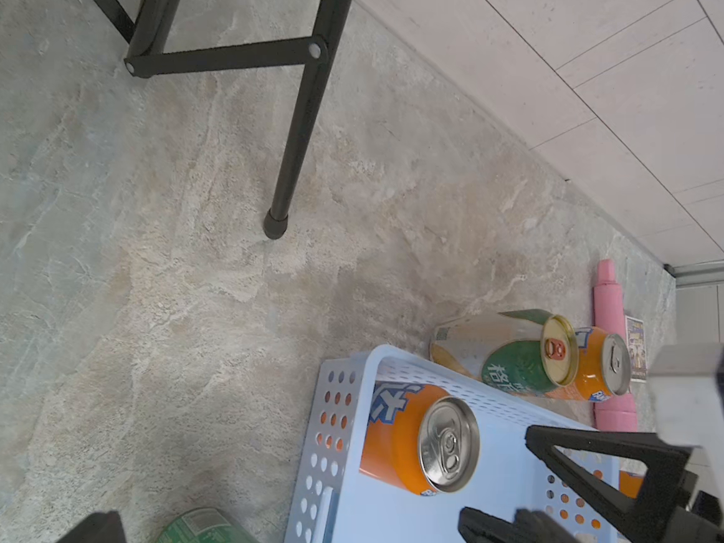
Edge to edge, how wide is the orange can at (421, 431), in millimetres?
72 millimeters
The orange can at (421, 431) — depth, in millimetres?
246 millimeters
